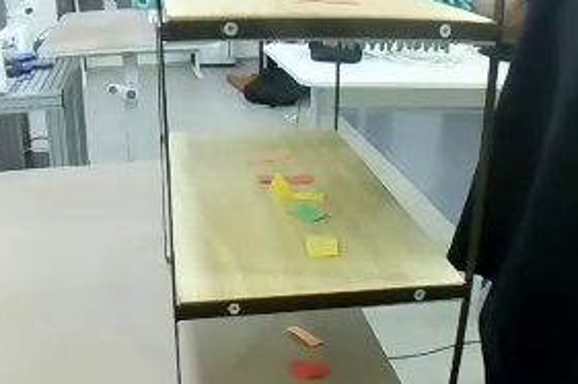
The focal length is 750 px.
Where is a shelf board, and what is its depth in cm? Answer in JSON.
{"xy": [239, 239], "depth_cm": 57.4}
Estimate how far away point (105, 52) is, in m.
2.47
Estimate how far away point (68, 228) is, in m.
1.04
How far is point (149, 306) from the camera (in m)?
0.81
